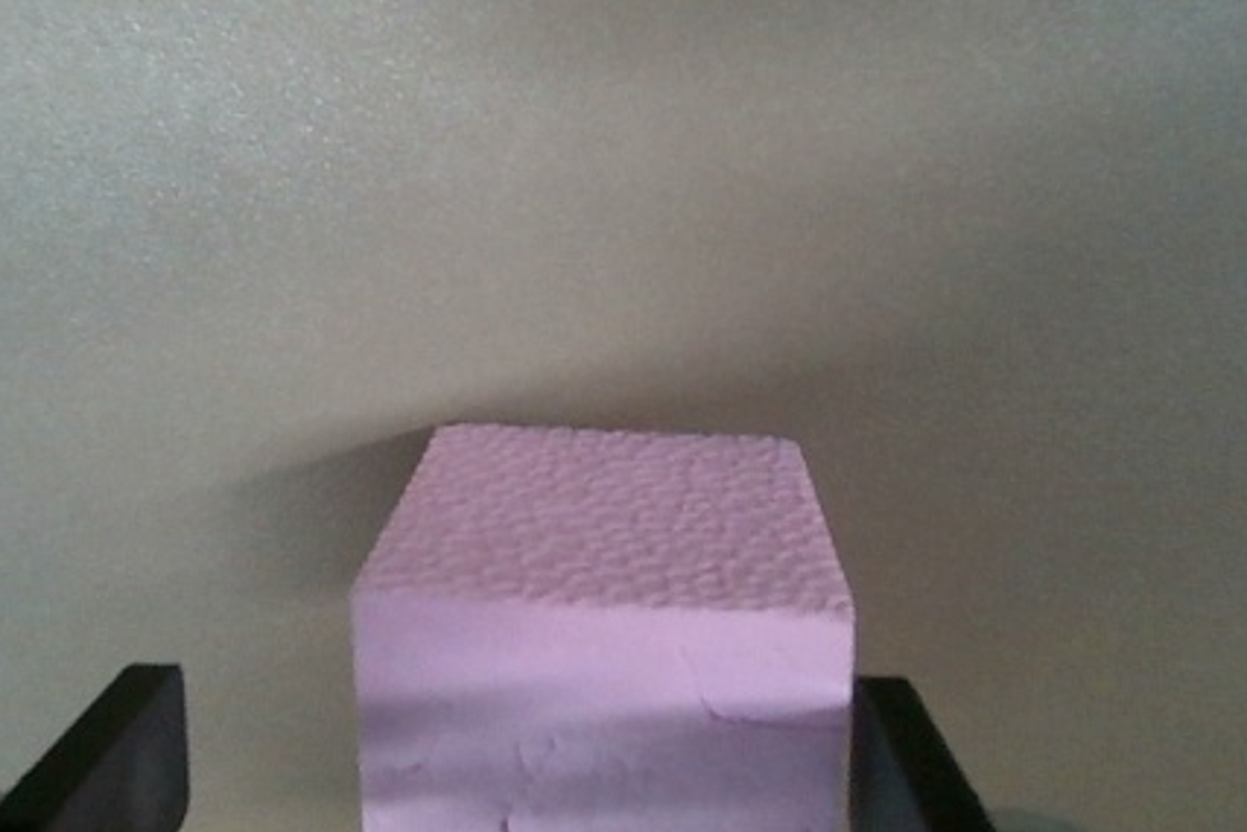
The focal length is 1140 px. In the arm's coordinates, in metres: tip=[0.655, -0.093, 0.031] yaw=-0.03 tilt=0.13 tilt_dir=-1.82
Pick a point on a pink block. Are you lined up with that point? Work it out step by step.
Pink block: pixel (603, 617)
Where the gripper would land: (519, 735)
Error right in the picture ≈ 0.013 m
Error up in the picture ≈ 0.030 m
Picture right, in the arm's axes = (cos(yaw), sin(yaw)) = (cos(-0.03), sin(-0.03)) = (1.000, -0.030)
Picture up, in the arm's axes = (-sin(yaw), cos(yaw)) = (0.030, 1.000)
Move = error right * picture right + error up * picture up = 0.013 * (1.000, -0.030) + 0.030 * (0.030, 1.000) = (0.014, 0.030) m
New position = tip + move = (0.655, -0.093) + (0.014, 0.030) = (0.669, -0.063) m
Distance to move = sqrt(0.014^2 + 0.030^2) = 0.033 m
Lined up (within 0.02 m)? 0.033 >= 0.02, so no
